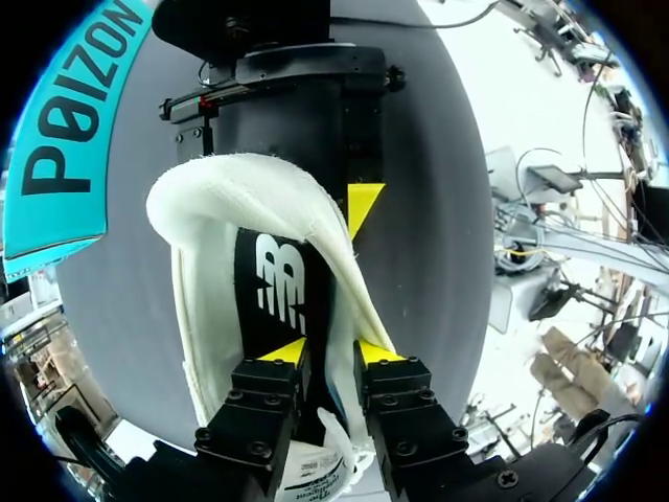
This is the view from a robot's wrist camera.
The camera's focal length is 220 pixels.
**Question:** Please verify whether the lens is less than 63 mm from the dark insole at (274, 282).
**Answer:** no

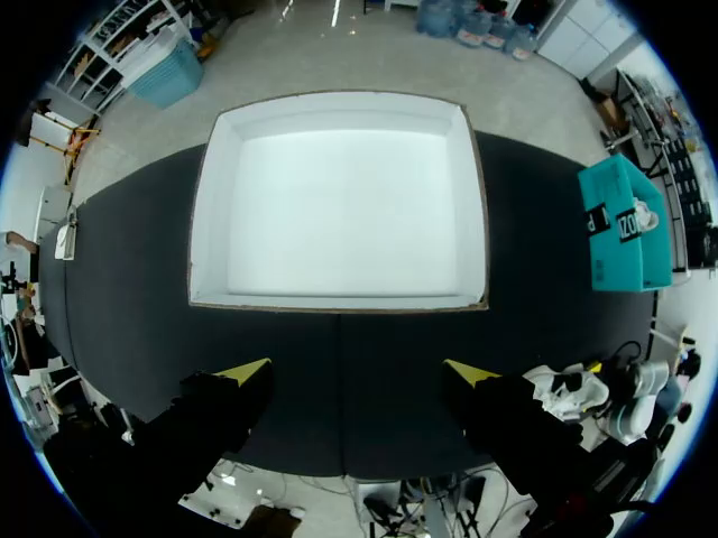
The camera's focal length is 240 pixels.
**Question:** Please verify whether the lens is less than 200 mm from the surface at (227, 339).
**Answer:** no

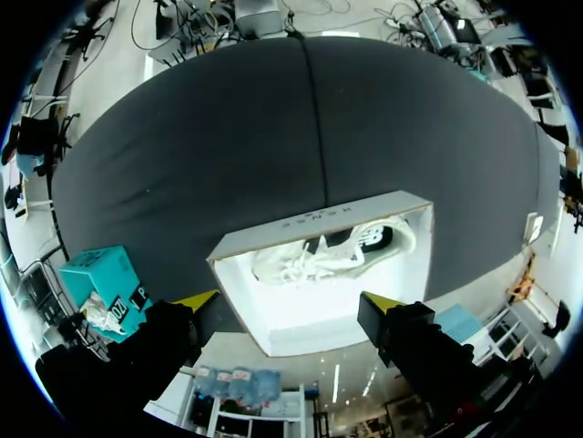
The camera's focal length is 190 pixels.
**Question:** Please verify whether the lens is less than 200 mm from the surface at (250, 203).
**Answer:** no

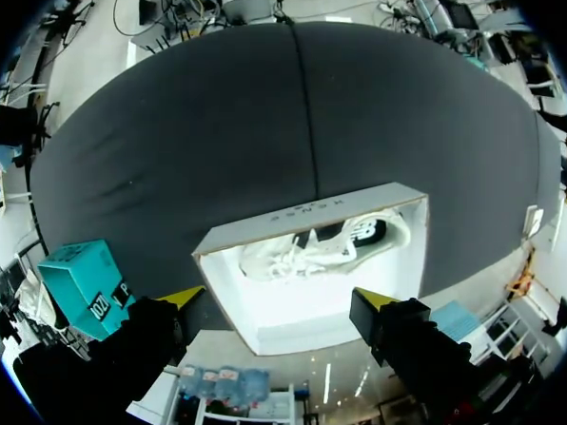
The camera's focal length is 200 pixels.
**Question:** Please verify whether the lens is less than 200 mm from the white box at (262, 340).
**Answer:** no

